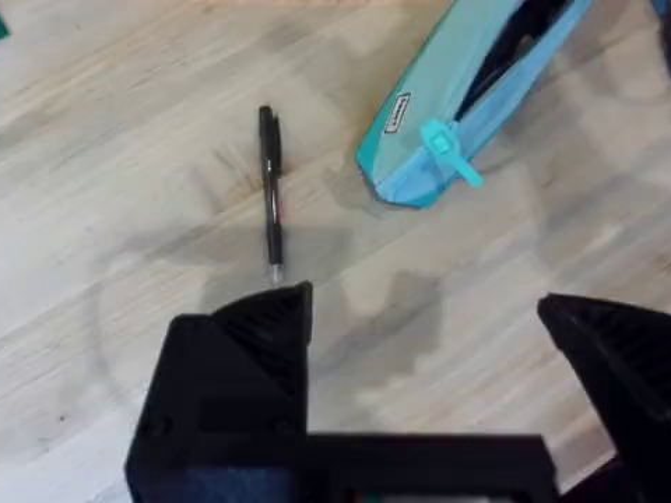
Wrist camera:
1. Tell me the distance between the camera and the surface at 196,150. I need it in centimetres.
40.2 cm.
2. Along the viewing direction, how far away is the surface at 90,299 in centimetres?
38.3 cm.
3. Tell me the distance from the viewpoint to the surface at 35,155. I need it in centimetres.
37.9 cm.
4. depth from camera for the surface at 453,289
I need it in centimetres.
43.9 cm.
